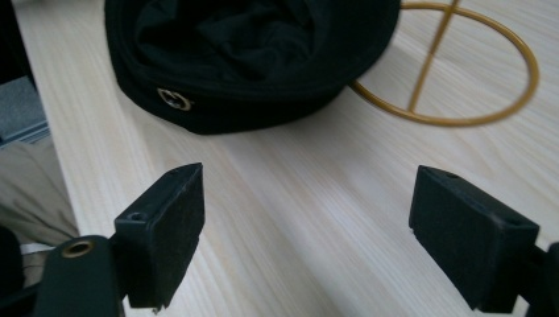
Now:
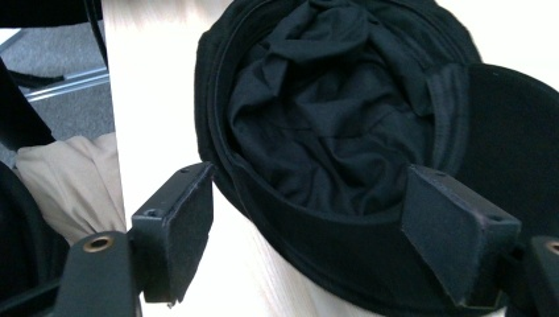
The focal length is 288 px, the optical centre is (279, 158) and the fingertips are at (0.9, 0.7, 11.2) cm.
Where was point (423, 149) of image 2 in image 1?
[308, 42]
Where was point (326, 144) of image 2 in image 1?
[223, 49]
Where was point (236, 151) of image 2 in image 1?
[145, 63]
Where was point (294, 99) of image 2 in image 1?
[195, 27]
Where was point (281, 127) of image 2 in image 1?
[192, 57]
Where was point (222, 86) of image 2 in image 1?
[125, 21]
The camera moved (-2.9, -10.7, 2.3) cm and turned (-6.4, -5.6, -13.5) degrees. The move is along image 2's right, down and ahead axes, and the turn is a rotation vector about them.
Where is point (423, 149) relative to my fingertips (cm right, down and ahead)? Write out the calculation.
Same point in image 1: (308, 42)
Lens distortion: small
Without the rotation = (308, 42) rotated by (6.4, 5.6, 13.5) degrees = (371, 15)
Parallax in y = 15 − 149 = -134 px
Pixels from centre = 15 − 158 = -143 px
Depth = (focal length × move down − pixels from centre × move ahead) ÷ parallax = (288 × (-10.7) − (-143) × 2.3) ÷ (-134) = (-3081.6 − (-328.9)) ÷ (-134) = -2752.7 ÷ (-134) = 20.5 cm
Right of the camera ≈ 10.4 cm
Down from the camera ≈ -0.6 cm
Offset = (right, down, depth) − fingertips = (10.4, -0.6, 20.5) − (0.9, 0.7, 11.2) = (9.5, -1.3, 9.3) cm
Between the fingers? no
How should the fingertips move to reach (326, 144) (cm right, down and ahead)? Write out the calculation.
Same point in image 1: (223, 49)
Lens distortion: small
Without the rotation = (223, 49) rotated by (6.4, 5.6, 13.5) degrees = (281, 5)
Parallax in y = 5 − 144 = -139 px
Pixels from centre = 5 − 158 = -153 px
Depth = (focal length × move down − pixels from centre × move ahead) ÷ parallax = (288 × (-10.7) − (-153) × 2.3) ÷ (-139) = (-3081.6 − (-351.9)) ÷ (-139) = -2729.7 ÷ (-139) = 19.6 cm
Right of the camera = (x − centre x) × depth ÷ focal length = (326 − 279) × 19.6 ÷ 288 = 3.2 cm
Down from the camera = (y − centre y) × depth ÷ focal length = (144 − 158) × 19.6 ÷ 288 = -1.0 cm
Offset = (right, down, depth) − fingertips = (3.2, -1.0, 19.6) − (0.9, 0.7, 11.2) = (2.3, -1.7, 8.4) cm
Between the fingers? no
